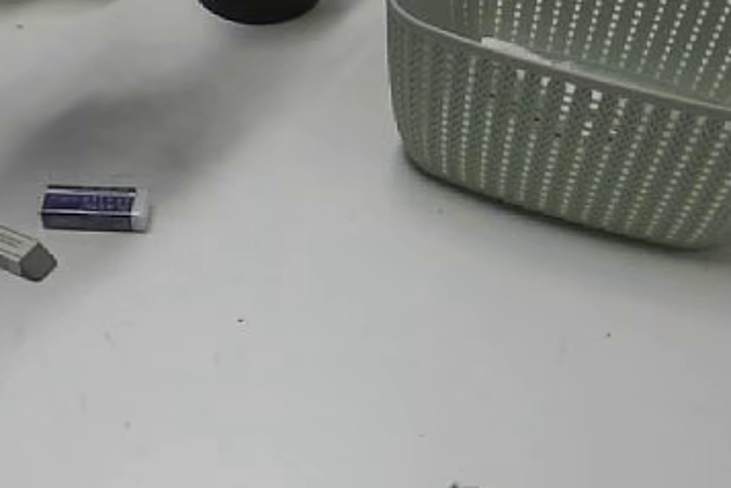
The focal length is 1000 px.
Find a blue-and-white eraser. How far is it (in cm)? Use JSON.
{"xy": [72, 208], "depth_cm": 47.2}
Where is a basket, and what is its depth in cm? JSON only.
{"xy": [664, 37], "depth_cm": 54.4}
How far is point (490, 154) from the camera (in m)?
0.474
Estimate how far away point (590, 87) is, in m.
0.419
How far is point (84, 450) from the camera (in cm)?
40.1
